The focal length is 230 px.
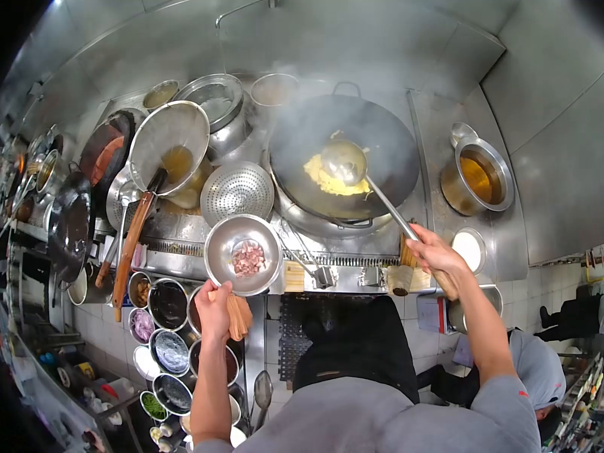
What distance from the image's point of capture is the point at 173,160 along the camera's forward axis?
60.2cm

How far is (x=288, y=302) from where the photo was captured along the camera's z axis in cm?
137.4

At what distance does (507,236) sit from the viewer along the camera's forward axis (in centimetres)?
62.3

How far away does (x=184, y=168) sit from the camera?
1.954 ft

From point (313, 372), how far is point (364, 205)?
0.506 metres

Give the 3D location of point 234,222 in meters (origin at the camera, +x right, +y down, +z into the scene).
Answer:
(-0.132, -0.007, 0.444)

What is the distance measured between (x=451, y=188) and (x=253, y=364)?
1224mm

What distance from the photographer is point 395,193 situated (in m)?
0.591

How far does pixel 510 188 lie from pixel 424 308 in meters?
1.008

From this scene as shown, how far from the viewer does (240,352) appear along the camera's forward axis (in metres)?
0.617

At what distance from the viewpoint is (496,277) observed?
2.150ft

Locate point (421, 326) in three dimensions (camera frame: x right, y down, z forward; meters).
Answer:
(0.795, 0.682, 1.314)

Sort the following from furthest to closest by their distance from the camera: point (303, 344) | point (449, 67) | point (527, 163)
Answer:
point (303, 344)
point (449, 67)
point (527, 163)

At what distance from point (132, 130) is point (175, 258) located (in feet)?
1.911

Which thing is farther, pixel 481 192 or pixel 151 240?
pixel 151 240

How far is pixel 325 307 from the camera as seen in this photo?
139.3cm

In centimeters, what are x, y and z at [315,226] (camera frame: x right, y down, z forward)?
(4.3, -0.1, 77.3)

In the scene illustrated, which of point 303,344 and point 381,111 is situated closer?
point 381,111

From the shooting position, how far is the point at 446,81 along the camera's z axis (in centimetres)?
77.2

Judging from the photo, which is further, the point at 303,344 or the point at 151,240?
the point at 303,344

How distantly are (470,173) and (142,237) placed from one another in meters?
1.285

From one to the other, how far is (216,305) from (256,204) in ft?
1.385

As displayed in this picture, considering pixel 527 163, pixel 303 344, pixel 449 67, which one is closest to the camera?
pixel 527 163
